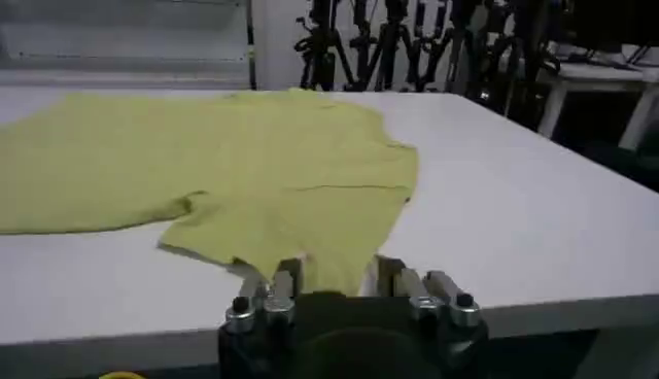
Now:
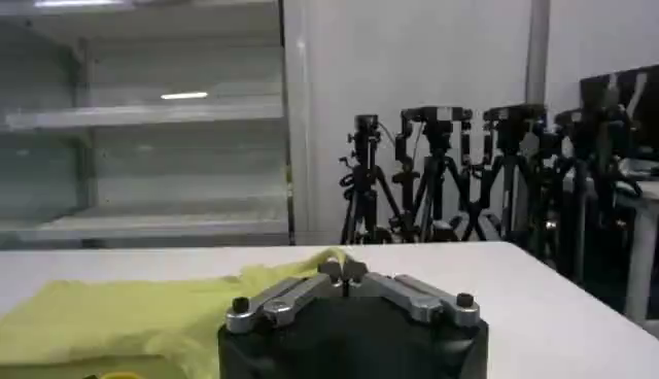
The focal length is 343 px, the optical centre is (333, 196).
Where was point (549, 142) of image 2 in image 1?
[498, 15]
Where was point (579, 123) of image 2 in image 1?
out of view
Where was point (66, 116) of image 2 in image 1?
out of view
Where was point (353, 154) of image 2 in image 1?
[311, 15]
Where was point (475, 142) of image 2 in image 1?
[429, 13]
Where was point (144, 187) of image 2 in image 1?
[68, 40]
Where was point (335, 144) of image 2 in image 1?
[287, 5]
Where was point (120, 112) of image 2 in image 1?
out of view
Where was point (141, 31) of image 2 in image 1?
out of view
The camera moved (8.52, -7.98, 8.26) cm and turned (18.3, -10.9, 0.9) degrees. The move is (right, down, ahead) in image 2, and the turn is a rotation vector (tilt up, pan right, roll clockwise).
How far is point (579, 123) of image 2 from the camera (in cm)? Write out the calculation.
Same point in image 1: out of view, so can't triangulate
Estimated depth: about 120.9 cm
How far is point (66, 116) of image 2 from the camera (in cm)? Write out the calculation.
Same point in image 1: out of view, so can't triangulate
Estimated depth: about 105.4 cm
